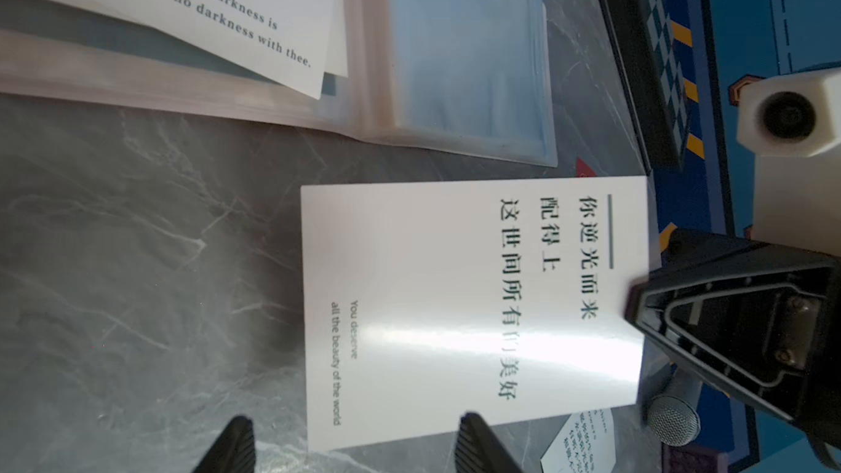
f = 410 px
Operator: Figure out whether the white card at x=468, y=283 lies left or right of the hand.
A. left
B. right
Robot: B.
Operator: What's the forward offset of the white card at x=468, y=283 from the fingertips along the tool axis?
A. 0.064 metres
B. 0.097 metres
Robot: A.
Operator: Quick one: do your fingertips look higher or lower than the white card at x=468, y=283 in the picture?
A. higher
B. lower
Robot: B.
